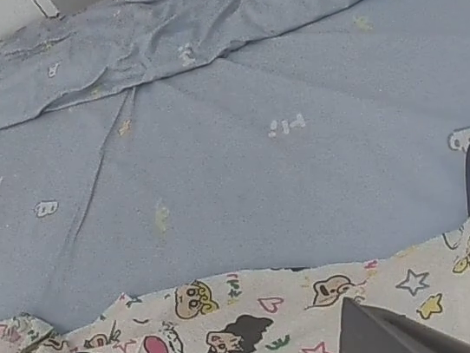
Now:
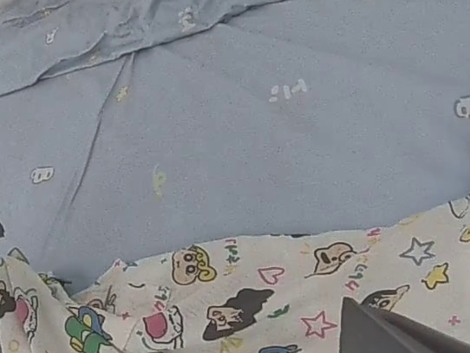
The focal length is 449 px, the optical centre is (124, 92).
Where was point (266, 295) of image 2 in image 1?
[266, 324]
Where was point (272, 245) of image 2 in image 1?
[273, 278]
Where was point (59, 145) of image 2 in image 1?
[63, 179]
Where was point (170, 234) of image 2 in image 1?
[173, 269]
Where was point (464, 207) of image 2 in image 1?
[457, 239]
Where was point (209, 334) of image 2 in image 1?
out of view
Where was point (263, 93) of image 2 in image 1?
[262, 128]
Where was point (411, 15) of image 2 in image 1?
[405, 49]
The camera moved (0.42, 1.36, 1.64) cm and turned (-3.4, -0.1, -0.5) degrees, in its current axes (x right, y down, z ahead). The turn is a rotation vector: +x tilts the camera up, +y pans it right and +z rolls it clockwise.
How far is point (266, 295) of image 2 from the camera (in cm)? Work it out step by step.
Match in image 1: (266, 324)
Lens distortion: too large to triangulate
Depth by eye ≈ 35.3 cm
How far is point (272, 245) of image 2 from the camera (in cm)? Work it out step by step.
Match in image 1: (273, 278)
Lens distortion: too large to triangulate
Depth by eye ≈ 40.0 cm
